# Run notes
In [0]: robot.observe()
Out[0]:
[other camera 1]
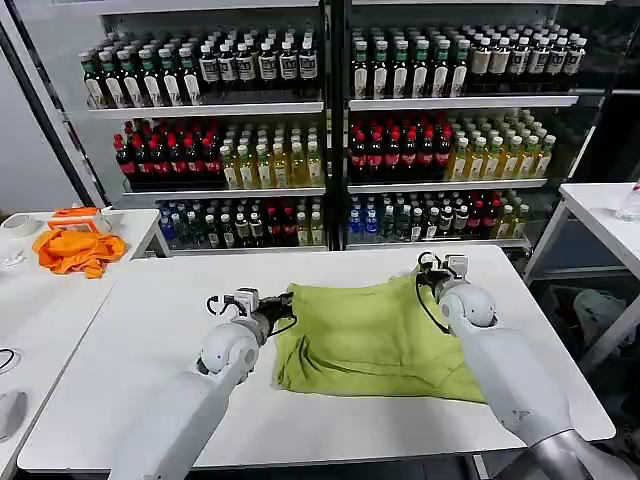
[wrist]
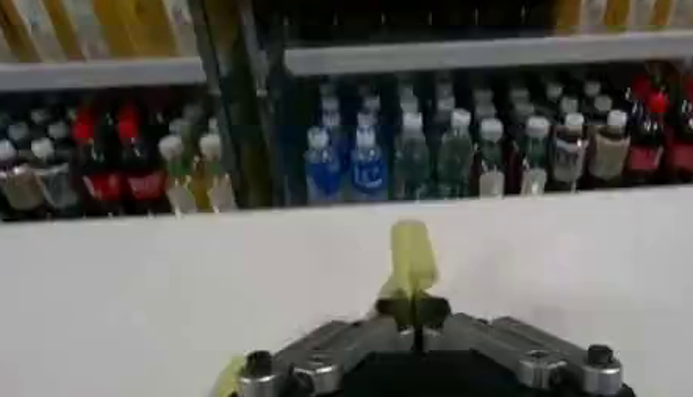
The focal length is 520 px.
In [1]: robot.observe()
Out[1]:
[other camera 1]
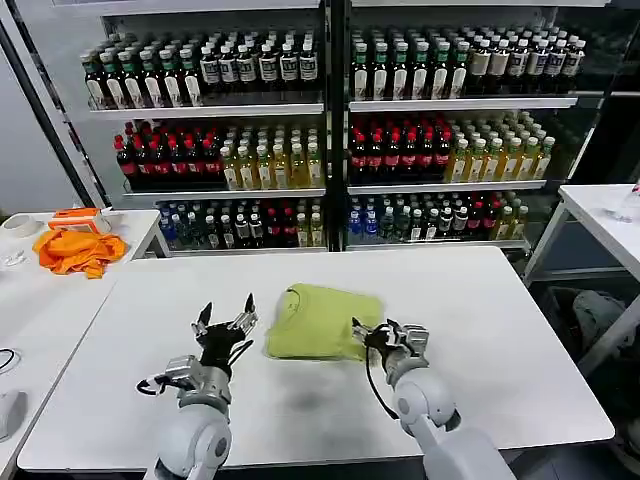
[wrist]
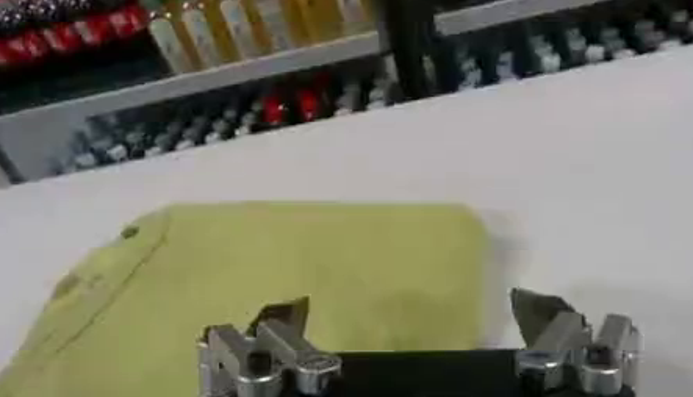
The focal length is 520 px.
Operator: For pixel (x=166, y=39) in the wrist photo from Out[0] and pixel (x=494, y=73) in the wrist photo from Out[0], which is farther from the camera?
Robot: Pixel (x=494, y=73) in the wrist photo from Out[0].
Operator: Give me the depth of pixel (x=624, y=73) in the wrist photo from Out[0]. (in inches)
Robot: 36.5 in.
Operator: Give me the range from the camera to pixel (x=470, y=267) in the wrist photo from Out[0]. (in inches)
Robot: 11.7 in.
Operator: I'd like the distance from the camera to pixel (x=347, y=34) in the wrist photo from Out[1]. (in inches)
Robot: 37.8 in.
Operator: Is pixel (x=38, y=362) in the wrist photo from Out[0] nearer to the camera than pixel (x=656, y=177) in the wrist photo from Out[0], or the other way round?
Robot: Pixel (x=38, y=362) in the wrist photo from Out[0].
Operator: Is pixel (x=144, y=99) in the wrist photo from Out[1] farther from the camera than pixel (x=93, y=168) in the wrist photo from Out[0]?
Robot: Yes.
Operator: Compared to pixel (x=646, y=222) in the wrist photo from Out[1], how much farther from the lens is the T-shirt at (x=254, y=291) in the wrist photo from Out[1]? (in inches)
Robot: 2.1 in.
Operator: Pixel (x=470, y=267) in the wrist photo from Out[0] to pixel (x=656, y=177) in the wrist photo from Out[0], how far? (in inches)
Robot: 30.3 in.
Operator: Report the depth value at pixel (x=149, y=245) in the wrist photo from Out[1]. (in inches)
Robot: 15.6 in.
